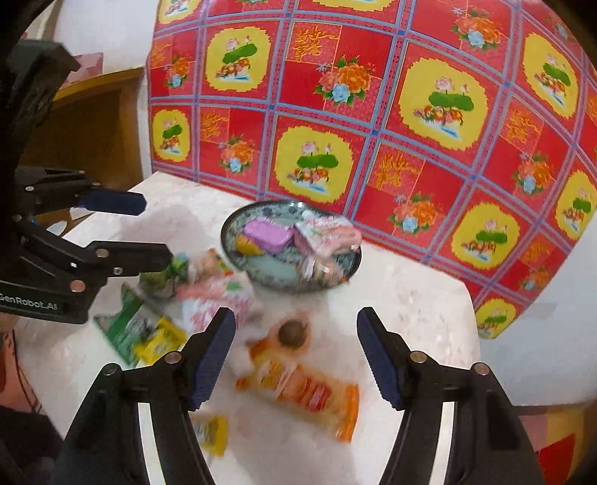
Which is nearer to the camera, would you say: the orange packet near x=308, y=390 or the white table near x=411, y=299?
the orange packet
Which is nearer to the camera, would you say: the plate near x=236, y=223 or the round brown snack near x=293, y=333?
the round brown snack
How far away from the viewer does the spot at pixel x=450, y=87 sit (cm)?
18.8 cm
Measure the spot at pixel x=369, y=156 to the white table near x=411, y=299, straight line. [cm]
19.3 cm
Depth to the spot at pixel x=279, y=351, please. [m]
0.176 m
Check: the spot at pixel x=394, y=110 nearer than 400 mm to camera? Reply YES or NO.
YES
